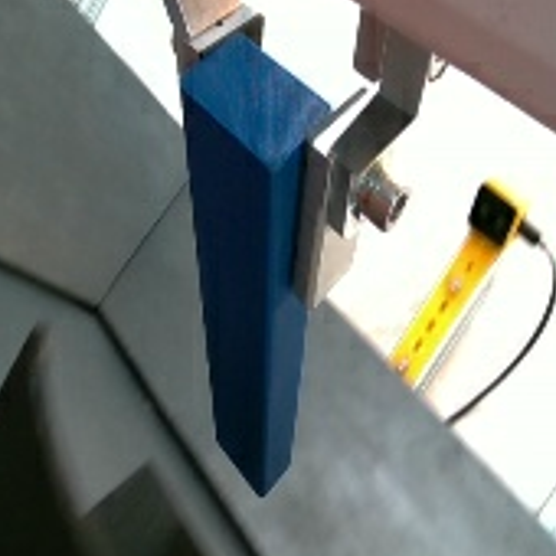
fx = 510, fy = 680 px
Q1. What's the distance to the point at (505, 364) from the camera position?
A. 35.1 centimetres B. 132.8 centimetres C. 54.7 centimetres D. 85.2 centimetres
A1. C. 54.7 centimetres

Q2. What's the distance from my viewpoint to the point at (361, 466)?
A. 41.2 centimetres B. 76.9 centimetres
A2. A. 41.2 centimetres

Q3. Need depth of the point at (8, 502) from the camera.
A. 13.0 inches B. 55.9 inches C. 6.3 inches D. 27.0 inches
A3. C. 6.3 inches

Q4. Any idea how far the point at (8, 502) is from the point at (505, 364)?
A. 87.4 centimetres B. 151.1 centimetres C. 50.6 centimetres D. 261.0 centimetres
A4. C. 50.6 centimetres

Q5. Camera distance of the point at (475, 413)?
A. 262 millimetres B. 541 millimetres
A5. B. 541 millimetres

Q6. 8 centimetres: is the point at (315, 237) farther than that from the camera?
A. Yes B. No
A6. A. Yes

